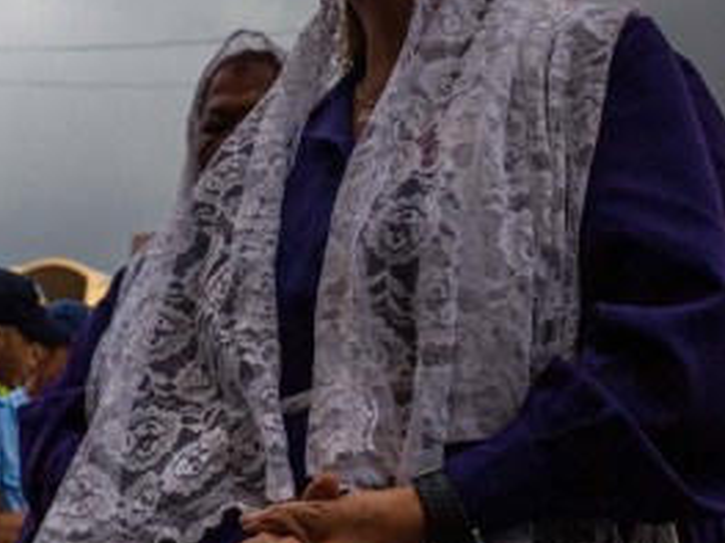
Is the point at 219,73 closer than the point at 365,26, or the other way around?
the point at 365,26

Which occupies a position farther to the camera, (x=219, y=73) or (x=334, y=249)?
(x=219, y=73)

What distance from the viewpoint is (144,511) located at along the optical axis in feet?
5.95

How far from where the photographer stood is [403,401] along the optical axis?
5.72 feet

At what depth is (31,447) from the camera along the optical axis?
10.9 ft

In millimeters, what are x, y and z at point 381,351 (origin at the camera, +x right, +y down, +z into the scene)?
(20, 85, 1740)

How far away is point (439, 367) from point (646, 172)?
0.31 meters

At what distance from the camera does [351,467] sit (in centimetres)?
167

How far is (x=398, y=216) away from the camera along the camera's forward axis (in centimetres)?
178

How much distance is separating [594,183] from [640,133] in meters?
0.08

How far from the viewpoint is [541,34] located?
6.09ft

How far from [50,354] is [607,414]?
481cm

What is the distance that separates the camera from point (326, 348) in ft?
5.69

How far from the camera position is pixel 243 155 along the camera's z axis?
6.91 ft

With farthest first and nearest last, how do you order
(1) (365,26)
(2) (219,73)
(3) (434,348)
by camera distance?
1. (2) (219,73)
2. (1) (365,26)
3. (3) (434,348)

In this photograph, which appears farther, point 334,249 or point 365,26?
point 365,26

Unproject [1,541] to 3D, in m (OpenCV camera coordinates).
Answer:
(-1.20, 0.89, 5.35)

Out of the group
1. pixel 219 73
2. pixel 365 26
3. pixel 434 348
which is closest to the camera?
pixel 434 348

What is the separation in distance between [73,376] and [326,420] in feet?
5.89

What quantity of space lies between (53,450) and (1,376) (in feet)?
8.61

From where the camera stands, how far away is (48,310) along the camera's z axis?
6350mm

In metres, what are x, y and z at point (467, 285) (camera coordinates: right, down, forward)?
(0.11, 0.01, 1.69)

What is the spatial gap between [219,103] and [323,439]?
208cm
